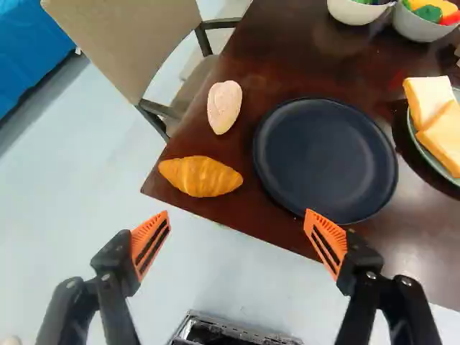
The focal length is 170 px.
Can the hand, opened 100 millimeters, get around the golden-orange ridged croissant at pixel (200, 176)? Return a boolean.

true

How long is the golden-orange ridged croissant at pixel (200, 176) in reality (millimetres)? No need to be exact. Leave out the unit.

121

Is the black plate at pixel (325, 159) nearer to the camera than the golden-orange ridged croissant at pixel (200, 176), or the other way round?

golden-orange ridged croissant

